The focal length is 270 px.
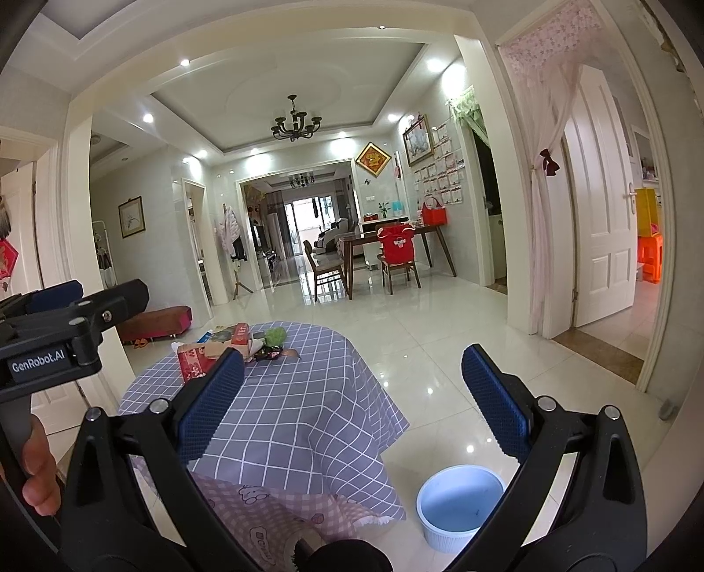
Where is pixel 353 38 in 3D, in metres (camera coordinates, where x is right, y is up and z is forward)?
(0.006, 1.905, 1.600)

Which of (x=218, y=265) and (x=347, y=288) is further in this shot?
(x=218, y=265)

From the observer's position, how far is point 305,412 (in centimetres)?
34.7

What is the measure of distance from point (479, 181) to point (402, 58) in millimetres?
1548

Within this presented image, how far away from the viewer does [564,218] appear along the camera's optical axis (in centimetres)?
126.1

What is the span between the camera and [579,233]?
4.135 feet

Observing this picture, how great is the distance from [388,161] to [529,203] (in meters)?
3.588

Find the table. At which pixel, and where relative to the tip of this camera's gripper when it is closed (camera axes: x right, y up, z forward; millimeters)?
(282,422), offset (-101, -176, 201)

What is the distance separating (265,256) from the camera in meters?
4.769

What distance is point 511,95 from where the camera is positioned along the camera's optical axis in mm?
1201

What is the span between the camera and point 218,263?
3.936m

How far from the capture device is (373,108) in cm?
351.6

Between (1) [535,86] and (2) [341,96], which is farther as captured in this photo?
(2) [341,96]

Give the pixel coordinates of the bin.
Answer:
(460, 506)

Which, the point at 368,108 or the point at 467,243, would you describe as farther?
the point at 368,108

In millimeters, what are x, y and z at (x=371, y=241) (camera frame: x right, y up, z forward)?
(215, 358, 3167)

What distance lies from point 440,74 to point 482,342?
109.14 inches

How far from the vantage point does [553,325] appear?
1403mm

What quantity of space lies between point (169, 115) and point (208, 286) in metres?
2.708
